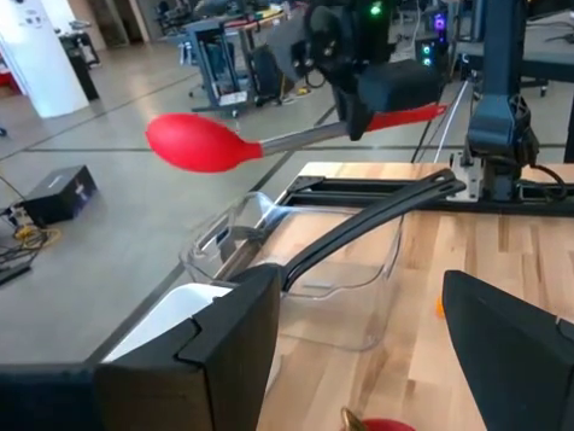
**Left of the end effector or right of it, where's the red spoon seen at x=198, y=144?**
Left.

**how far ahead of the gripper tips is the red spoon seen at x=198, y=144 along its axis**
10.2 in in the pointing direction.

